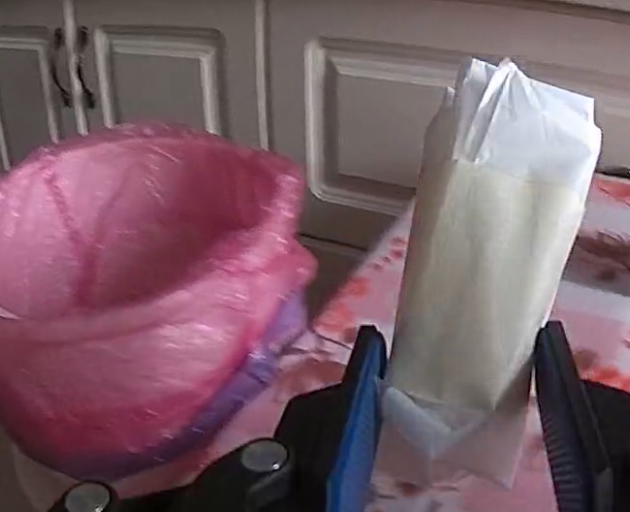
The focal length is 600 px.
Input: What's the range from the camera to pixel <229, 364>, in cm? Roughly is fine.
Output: 31 centimeters
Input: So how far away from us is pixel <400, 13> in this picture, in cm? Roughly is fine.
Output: 58 centimeters
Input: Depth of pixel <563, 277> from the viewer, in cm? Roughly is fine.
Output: 39 centimeters
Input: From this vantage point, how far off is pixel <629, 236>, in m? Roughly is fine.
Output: 0.43 meters
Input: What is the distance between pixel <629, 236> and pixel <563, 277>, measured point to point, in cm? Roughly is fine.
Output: 9 centimeters
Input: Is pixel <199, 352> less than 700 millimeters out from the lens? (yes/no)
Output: Yes
